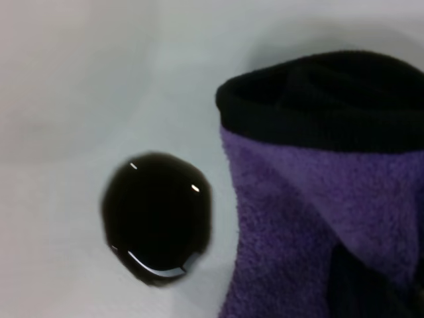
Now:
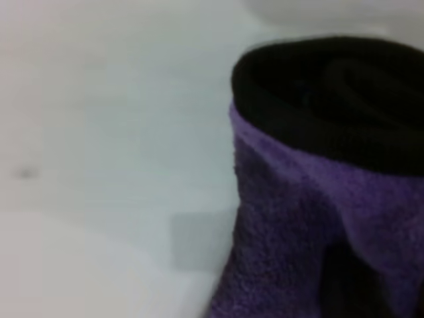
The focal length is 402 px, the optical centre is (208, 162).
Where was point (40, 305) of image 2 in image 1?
out of view
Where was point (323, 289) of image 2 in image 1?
on the gripper
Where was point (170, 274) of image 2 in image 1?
out of view
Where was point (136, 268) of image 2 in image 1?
out of view
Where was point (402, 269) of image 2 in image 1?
on the gripper
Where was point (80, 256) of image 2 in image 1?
out of view
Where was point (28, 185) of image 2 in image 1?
out of view
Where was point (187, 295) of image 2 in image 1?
out of view
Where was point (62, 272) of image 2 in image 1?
out of view
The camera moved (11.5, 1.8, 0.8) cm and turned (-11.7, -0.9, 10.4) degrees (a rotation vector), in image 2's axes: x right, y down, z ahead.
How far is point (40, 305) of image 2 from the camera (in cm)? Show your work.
In image 1: out of view, so can't triangulate
Estimated depth ≈ 15.3 cm
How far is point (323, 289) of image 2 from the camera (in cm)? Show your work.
In image 1: it moves with the camera, so can't triangulate
Estimated depth ≈ 11.8 cm
